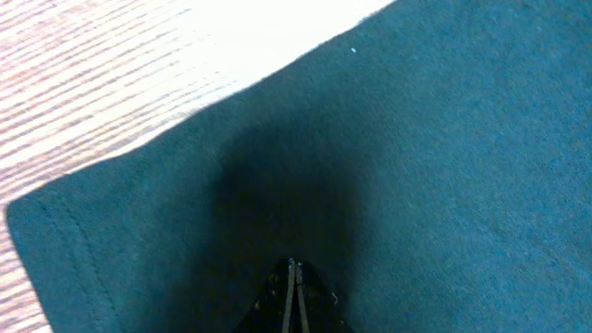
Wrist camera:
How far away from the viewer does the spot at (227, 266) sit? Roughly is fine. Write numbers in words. Ten centimetres.
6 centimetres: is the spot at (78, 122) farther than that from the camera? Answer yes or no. Yes.
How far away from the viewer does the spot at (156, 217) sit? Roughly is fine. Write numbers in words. Ten centimetres.
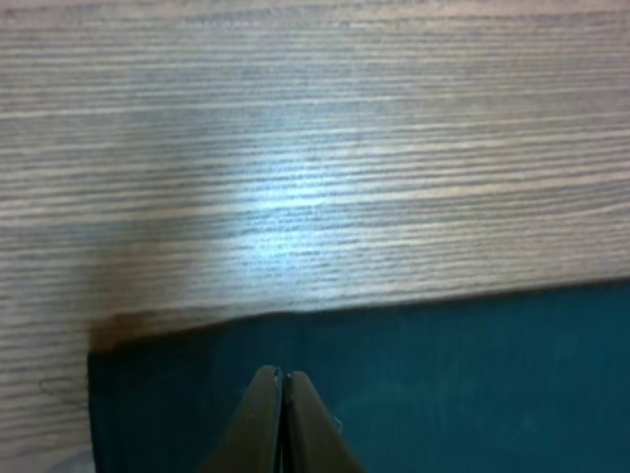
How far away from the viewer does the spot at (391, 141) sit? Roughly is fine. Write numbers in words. Twenty centimetres.
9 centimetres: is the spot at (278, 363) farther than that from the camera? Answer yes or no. Yes.
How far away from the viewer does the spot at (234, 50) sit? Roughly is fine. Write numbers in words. Eighteen centimetres.
